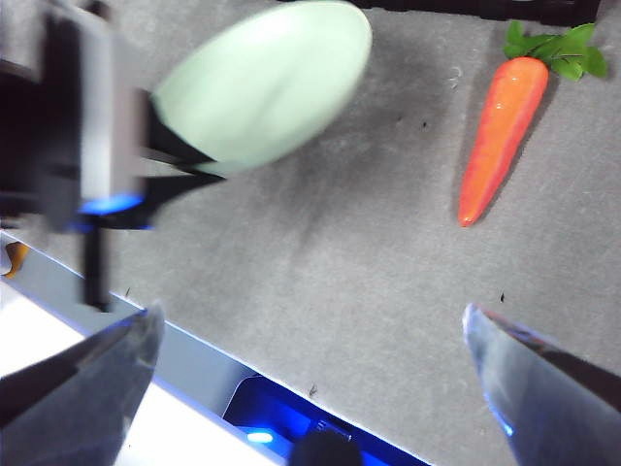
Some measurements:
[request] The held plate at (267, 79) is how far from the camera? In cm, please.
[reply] The depth is 37.0 centimetres.
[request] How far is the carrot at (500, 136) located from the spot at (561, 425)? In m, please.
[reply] I get 0.283 metres.
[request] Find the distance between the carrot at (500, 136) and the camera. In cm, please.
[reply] Roughly 33.6 centimetres.
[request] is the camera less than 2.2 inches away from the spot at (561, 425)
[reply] No
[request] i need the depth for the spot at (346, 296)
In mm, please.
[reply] Approximately 364 millimetres.
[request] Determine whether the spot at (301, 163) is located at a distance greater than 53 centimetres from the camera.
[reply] No
